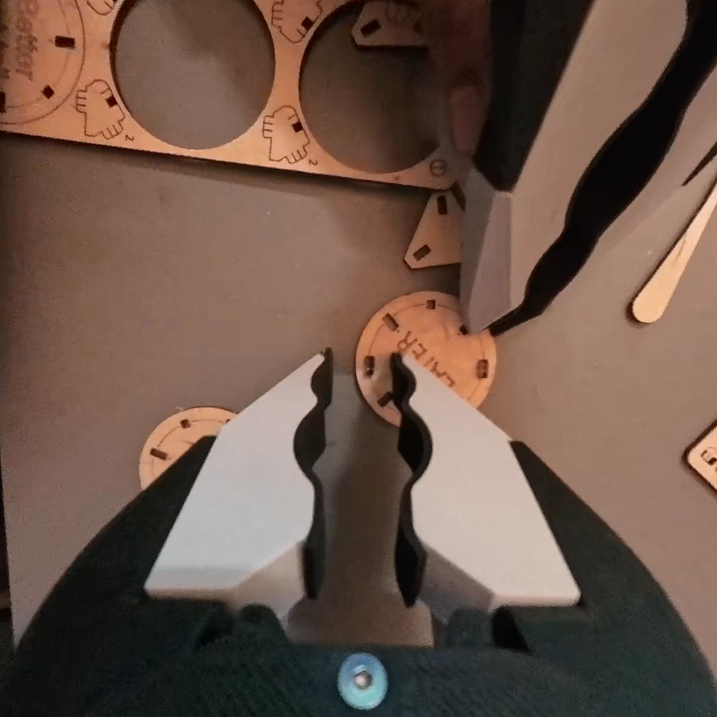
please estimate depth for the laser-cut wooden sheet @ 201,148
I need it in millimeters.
150 mm.
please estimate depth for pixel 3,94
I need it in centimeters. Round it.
15 cm.
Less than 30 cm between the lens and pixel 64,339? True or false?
True.
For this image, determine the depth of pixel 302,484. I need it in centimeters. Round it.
8 cm.
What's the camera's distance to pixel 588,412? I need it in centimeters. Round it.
16 cm.
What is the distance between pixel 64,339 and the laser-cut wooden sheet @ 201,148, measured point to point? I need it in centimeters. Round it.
8 cm.
